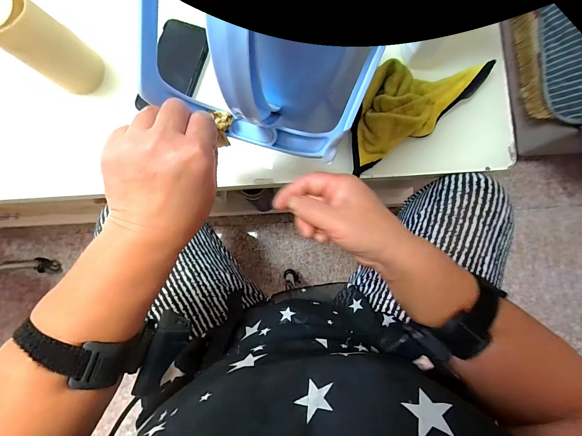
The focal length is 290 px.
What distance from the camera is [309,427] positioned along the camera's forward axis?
206 mm

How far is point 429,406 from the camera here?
0.669 feet

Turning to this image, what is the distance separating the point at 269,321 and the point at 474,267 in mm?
268

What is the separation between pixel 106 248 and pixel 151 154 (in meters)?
0.080

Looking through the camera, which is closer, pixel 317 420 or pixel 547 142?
pixel 317 420

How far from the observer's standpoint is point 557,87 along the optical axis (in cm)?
61.1

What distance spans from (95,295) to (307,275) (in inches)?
25.51

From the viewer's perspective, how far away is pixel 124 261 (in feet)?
0.694

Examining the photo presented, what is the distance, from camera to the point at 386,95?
1.197 feet

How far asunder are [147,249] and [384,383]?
0.205 m

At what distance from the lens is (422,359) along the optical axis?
0.266m

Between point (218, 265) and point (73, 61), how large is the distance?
0.331 m

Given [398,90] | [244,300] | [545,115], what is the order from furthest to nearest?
[545,115] → [244,300] → [398,90]

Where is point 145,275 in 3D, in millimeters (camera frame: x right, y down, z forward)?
(-112, 44, 220)

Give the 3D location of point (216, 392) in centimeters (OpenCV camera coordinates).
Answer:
(-5.6, 12.9, 21.2)

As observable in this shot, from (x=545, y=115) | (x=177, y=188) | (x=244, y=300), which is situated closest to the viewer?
(x=177, y=188)

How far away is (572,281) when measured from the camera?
30.88 inches

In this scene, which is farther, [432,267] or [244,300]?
[244,300]

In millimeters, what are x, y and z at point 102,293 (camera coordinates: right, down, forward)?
(-135, 54, 206)

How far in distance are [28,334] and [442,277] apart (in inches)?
12.35

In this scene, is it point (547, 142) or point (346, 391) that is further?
point (547, 142)

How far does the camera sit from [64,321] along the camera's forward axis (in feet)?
0.655

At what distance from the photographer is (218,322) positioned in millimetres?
414
